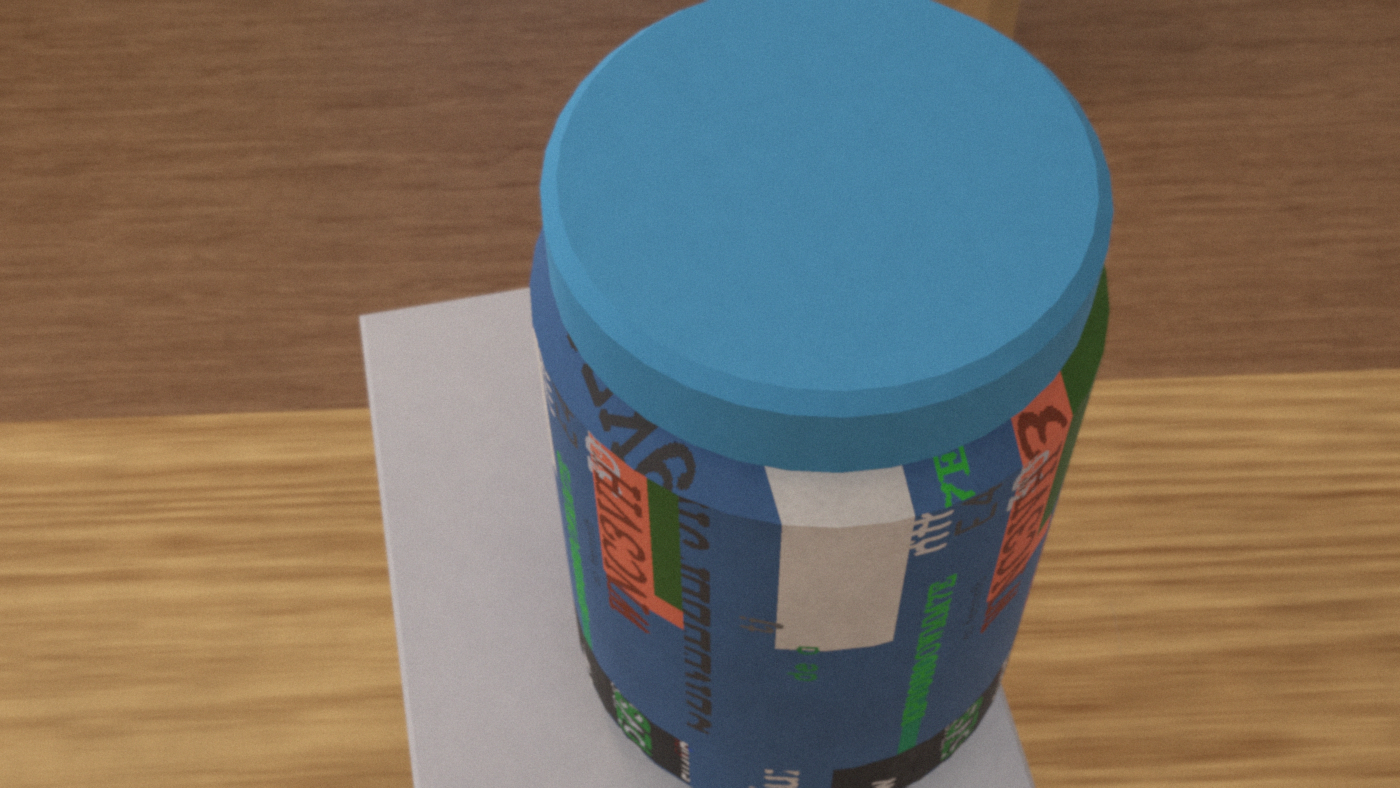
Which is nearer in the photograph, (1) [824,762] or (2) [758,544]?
(2) [758,544]

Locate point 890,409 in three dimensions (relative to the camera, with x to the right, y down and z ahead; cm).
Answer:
(2.0, 0.2, 18.2)

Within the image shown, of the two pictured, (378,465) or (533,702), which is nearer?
(533,702)

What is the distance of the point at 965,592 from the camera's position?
0.719 ft

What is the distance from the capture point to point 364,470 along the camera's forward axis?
65.4 centimetres

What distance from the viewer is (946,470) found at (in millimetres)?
196

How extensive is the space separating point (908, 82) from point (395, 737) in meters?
0.435

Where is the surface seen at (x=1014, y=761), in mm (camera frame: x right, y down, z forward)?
(50, 59, 278)

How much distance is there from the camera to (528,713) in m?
0.283

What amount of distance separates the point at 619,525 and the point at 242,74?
168.0 centimetres

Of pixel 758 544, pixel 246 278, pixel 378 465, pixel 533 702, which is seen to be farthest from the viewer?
pixel 246 278

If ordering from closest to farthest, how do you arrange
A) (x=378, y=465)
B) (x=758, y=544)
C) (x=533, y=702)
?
(x=758, y=544) < (x=533, y=702) < (x=378, y=465)

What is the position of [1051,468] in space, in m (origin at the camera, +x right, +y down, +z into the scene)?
(0.042, 0.009, 0.210)

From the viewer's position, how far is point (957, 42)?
0.691 feet

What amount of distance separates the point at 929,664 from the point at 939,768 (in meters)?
0.051

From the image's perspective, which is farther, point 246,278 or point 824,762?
point 246,278

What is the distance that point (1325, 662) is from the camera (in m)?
0.605

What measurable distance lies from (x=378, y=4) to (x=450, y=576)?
1642 millimetres

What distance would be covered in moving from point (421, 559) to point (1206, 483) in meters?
0.420

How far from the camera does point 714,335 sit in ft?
0.610

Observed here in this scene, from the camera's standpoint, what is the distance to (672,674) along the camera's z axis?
240 mm

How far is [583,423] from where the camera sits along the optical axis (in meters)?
0.204

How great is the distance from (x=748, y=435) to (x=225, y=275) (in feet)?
5.018
